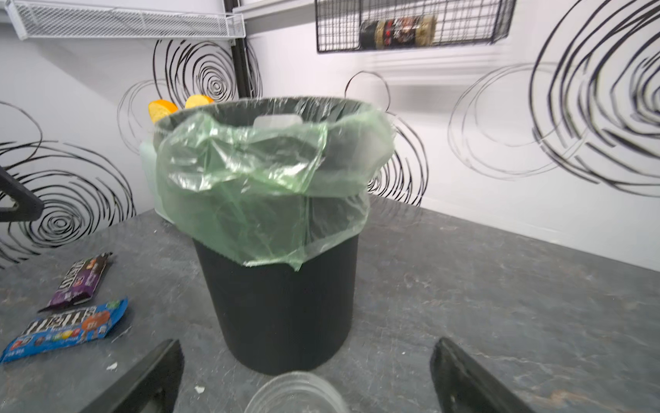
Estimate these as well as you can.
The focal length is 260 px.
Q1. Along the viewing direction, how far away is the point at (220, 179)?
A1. 16.4 cm.

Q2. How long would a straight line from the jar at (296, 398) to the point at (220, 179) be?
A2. 22.8 cm.

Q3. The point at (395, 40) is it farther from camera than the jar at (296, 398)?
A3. Yep.

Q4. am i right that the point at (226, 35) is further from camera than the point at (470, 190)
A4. Yep.

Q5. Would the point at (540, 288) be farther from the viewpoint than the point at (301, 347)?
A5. Yep.

